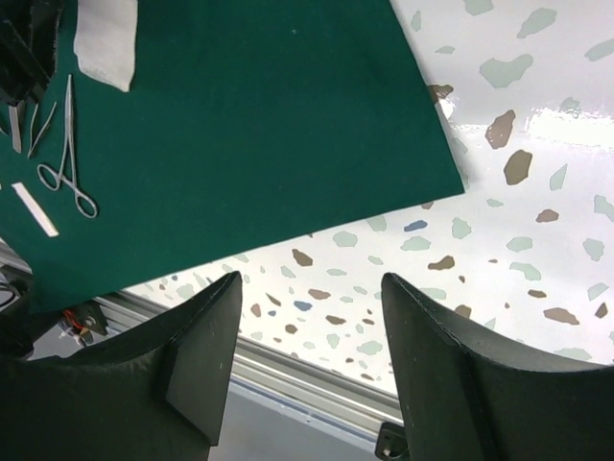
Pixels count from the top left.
Relative to my fingers, the green cloth @ column 275, row 120 is on my left.
Looking down the gripper's axis, the fingertips are behind the green cloth @ column 275, row 120 by 130 millimeters.
